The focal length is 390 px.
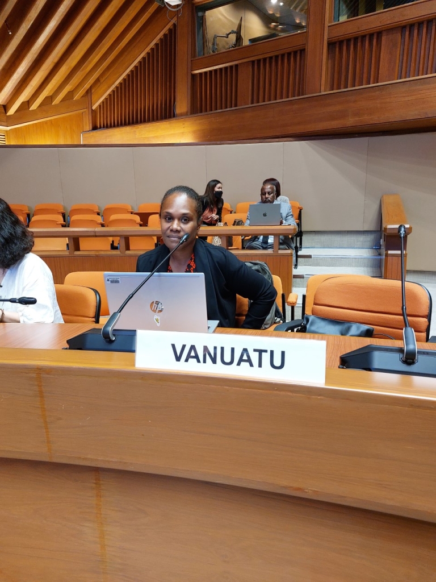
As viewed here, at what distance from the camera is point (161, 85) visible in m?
7.43

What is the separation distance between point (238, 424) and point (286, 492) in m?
0.12

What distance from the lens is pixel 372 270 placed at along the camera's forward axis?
14.8 ft

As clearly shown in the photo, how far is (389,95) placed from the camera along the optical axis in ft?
15.9

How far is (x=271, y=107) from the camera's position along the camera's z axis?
5711 millimetres

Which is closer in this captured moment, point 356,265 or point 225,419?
point 225,419

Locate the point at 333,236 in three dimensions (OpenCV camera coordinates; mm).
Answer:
(1760, -835, 5969)

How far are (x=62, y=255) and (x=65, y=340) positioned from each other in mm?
2492

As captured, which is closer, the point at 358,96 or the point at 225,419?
the point at 225,419

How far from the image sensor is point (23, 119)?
9.42 m

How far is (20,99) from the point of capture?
28.5 ft

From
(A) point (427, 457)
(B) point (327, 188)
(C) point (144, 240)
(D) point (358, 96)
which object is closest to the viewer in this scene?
(A) point (427, 457)

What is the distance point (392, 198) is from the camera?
521cm

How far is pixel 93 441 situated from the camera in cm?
65

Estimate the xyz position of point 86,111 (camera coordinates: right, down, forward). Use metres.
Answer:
(-2.89, -3.94, 8.62)

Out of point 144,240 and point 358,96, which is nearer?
point 144,240

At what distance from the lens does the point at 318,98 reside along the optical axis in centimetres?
528

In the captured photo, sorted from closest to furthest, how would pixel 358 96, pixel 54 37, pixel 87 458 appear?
pixel 87 458, pixel 358 96, pixel 54 37

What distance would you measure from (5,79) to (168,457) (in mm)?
9632

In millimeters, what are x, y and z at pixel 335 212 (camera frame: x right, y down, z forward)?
(1786, -1189, 5969)

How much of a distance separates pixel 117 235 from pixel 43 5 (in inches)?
229

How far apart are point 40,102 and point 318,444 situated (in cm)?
1060

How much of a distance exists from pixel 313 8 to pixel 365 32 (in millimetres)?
787
